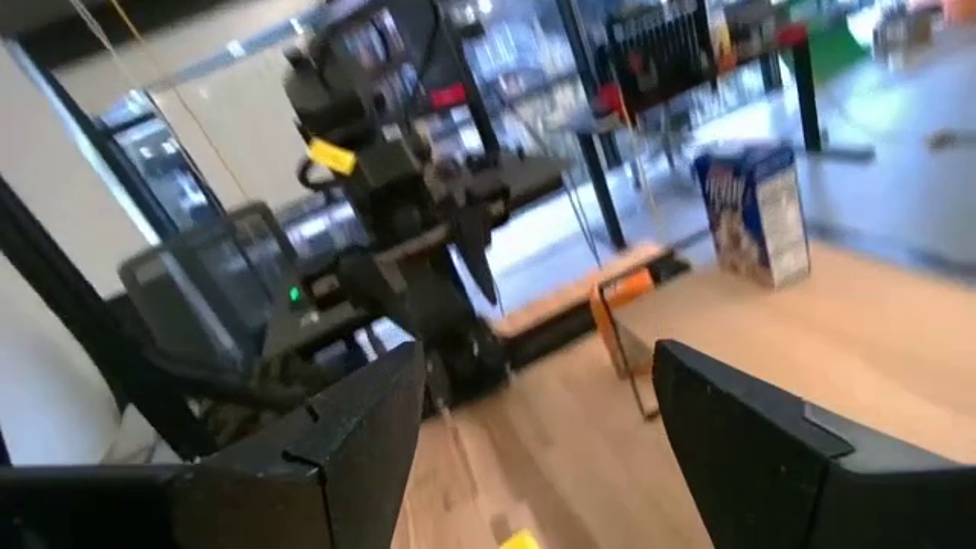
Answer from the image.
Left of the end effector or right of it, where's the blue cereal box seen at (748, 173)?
right
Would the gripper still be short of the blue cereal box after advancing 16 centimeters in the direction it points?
yes
